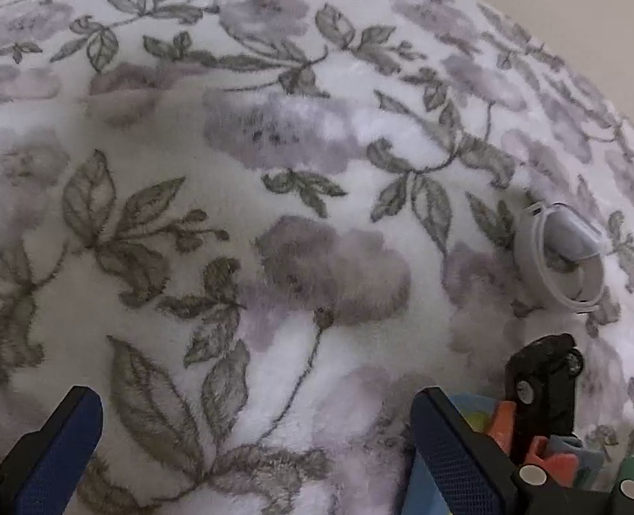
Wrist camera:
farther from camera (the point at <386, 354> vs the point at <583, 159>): the point at <583, 159>
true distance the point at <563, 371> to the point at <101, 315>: 7.4 inches
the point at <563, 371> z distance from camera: 5.5 inches
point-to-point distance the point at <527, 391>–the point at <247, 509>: 4.6 inches
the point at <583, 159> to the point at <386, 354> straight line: 8.8 inches
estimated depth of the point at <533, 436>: 5.3 inches
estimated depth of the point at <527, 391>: 5.4 inches
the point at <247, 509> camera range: 5.0 inches
